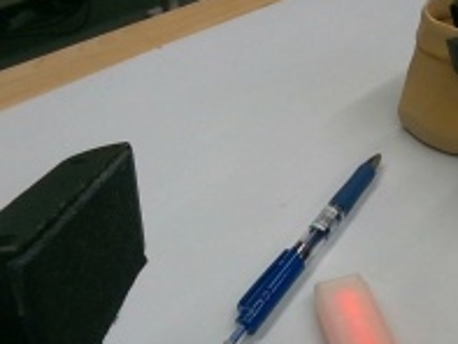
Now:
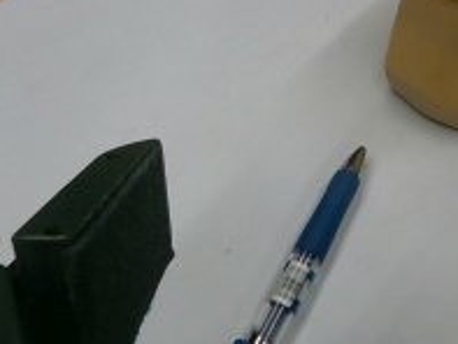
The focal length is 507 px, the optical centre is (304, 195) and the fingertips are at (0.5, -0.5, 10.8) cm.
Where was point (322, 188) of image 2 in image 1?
[349, 177]
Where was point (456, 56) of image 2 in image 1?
[445, 96]
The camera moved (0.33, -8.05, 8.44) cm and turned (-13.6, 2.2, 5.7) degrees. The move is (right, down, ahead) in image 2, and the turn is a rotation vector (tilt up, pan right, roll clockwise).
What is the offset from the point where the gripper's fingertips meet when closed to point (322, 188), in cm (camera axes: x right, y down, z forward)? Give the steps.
Match in image 1: (349, 177)
Lens distortion: small
Corrected for the turn = (349, 177) rotated by (13.6, -2.2, -5.7) degrees = (322, 50)
Parallax in y = 50 - 188 = -138 px
Pixels from centre = 50 - 195 = -145 px
Depth = (focal length * move down - pixels from centre * move ahead) / parallax = (507 * (-8.05) - (-145) * 8.44) / (-138) = (-4081.35 - (-1223.8)) / (-138) = -2857.55 / (-138) = 20.7 cm
Right of the camera = (x - centre x) * depth / focal length = (322 - 304) * 20.7 / 507 = 0.7 cm
Down from the camera = (y - centre y) * depth / focal length = (188 - 195) * 20.7 / 507 = -0.3 cm
From the fingertips = (right, down, depth) - fingertips = (0.7, -0.3, 20.7) - (0.5, -0.5, 10.8) = (0.2, 0.2, 9.9) cm
Between the fingers? no
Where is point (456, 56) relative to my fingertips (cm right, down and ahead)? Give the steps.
Match in image 1: (445, 96)
Lens distortion: small
Corrected for the turn = (445, 96) rotated by (13.6, -2.2, -5.7) degrees = (417, -50)
Parallax in y = -50 - 56 = -106 px
Pixels from centre = -50 - 195 = -245 px
Depth = (focal length * move down - pixels from centre * move ahead) / parallax = (507 * (-8.05) - (-245) * 8.44) / (-106) = (-4081.35 - (-2067.8)) / (-106) = -2013.55 / (-106) = 19.0 cm
Right of the camera = (x - centre x) * depth / focal length = (456 - 304) * 19.0 / 507 = 5.7 cm
Down from the camera = (y - centre y) * depth / focal length = (56 - 195) * 19.0 / 507 = -5.2 cm
From the fingertips = (right, down, depth) - fingertips = (5.7, -5.2, 19.0) - (0.5, -0.5, 10.8) = (5.2, -4.7, 8.2) cm
Between the fingers? no
